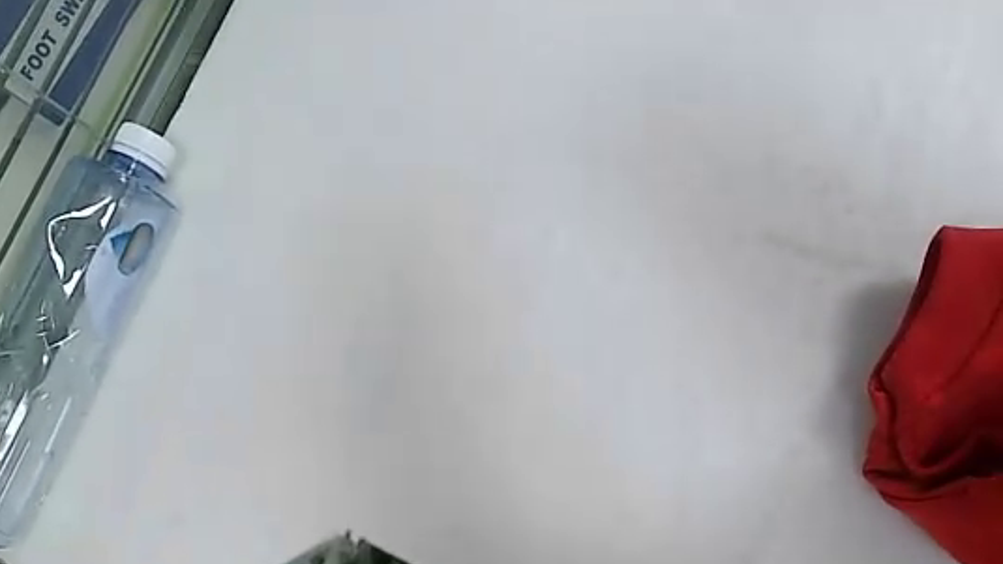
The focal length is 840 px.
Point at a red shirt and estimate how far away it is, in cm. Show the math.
Position in the image: (947, 407)
Opposite edges: (932, 240), (932, 536)
Size in the image = 536 − 240 = 296 px
True size ≈ 8.8 cm
Distance = focal length × true size ÷ size in the image = 840 × 8.8 ÷ 296 = 25.0 cm
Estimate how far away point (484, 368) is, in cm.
35.4
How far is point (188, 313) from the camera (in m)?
0.453
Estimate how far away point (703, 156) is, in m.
0.334
